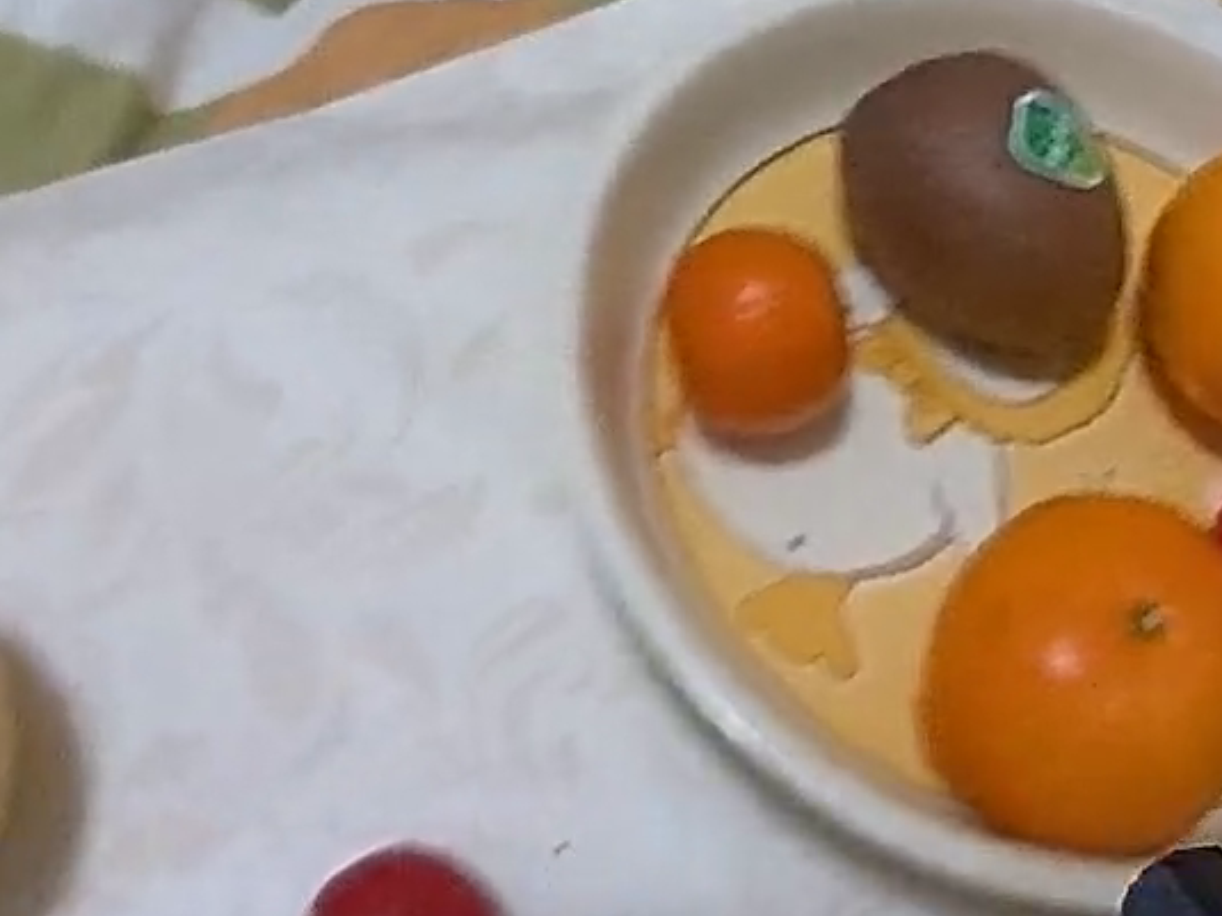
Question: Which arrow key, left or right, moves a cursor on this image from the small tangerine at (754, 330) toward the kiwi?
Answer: right

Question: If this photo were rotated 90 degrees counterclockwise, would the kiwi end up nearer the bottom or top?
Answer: top

